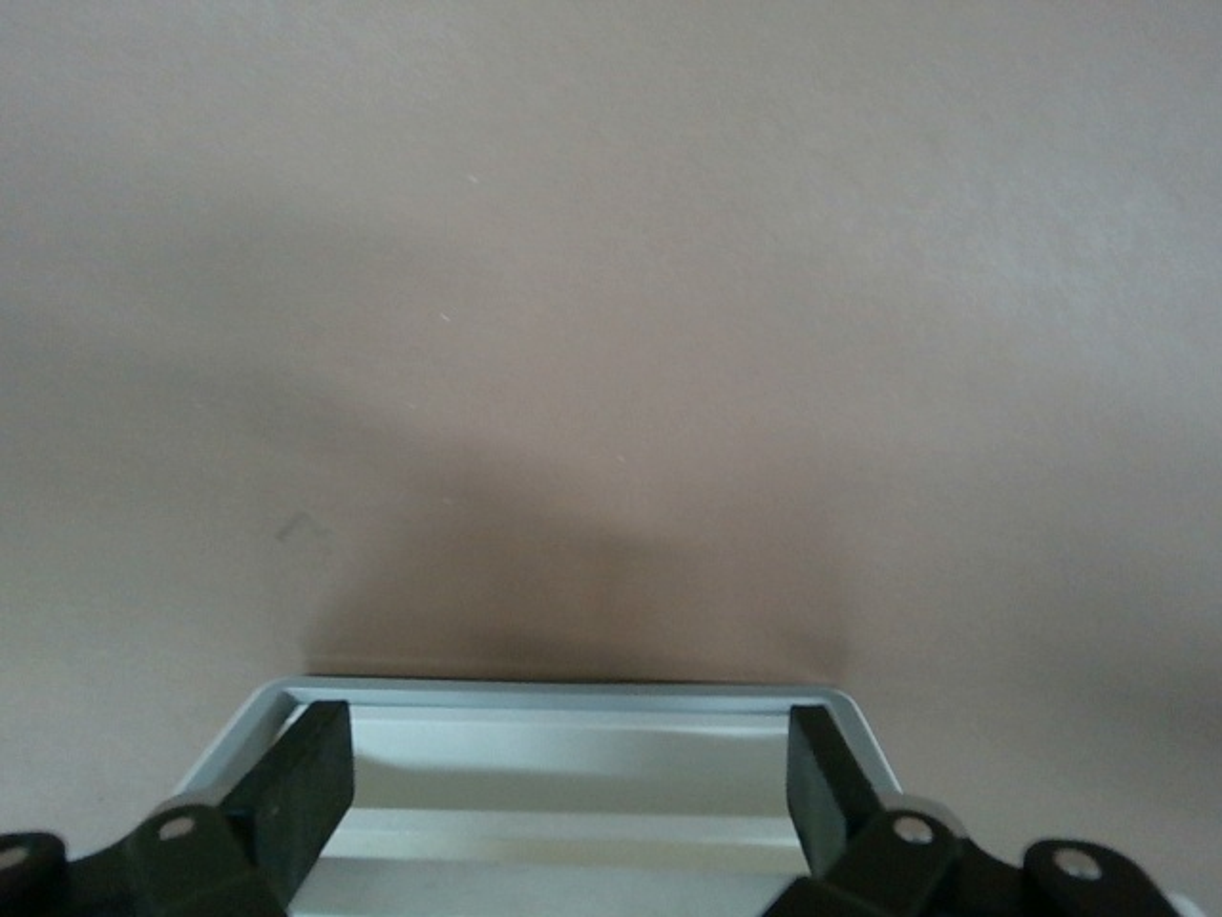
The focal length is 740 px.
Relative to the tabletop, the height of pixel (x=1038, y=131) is 0.0 centimetres.
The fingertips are 17.4 centimetres off the tabletop.
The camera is 31.1 centimetres above the tabletop.
